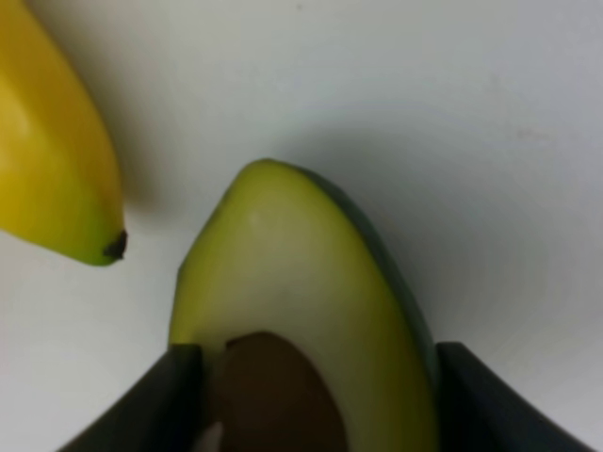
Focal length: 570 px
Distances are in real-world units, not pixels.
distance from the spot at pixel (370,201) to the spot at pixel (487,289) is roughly 35 mm
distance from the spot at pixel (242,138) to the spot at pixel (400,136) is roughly 36 mm
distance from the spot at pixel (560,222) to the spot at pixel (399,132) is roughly 42 mm
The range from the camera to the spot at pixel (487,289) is 136 mm.
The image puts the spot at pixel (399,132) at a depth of 127 mm.
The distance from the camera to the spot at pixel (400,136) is 127 mm.
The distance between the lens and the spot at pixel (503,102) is 124 mm.
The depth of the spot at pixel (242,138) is 130 mm.
